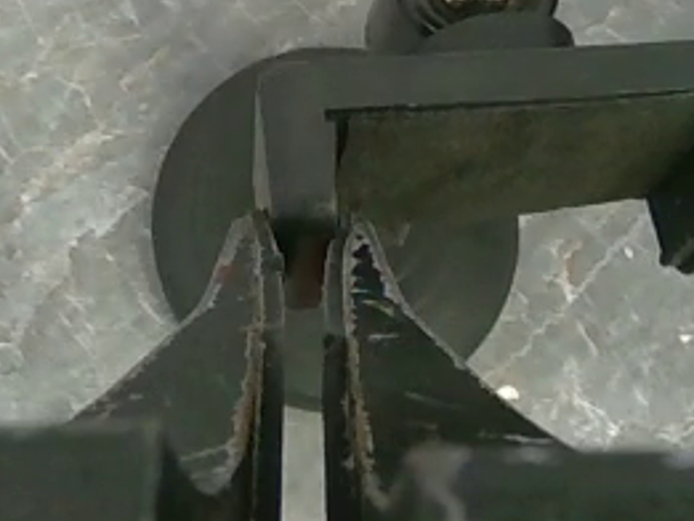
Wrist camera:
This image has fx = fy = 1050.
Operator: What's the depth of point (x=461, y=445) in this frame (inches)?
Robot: The depth is 3.1 inches.
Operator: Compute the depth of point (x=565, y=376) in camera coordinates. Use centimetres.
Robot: 34.2 centimetres or so.
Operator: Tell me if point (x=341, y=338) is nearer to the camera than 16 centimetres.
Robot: yes
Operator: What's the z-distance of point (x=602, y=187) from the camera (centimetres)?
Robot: Estimated at 16.3 centimetres.
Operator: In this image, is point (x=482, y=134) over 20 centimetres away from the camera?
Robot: no
